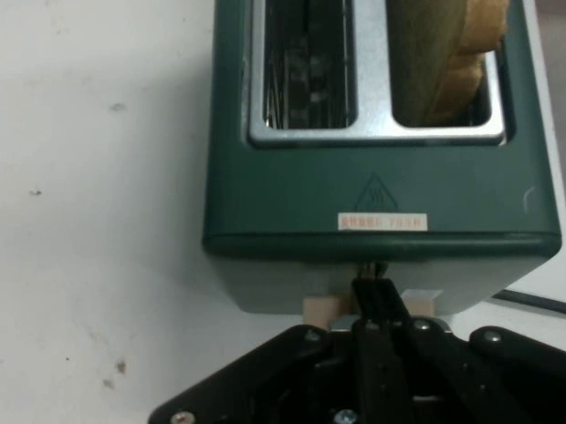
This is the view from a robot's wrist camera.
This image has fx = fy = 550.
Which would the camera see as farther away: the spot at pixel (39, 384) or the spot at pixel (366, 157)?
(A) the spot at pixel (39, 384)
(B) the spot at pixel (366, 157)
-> A
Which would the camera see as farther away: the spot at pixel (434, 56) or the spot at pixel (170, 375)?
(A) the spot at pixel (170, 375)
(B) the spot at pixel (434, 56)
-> A
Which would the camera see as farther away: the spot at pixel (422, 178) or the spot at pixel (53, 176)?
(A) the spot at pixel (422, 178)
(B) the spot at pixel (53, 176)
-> B
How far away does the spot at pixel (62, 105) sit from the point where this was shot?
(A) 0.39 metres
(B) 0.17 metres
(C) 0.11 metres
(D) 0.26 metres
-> A
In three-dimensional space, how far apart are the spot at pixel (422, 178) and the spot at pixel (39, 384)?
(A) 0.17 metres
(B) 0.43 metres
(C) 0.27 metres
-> C
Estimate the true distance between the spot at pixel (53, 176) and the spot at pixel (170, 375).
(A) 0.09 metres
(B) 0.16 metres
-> B
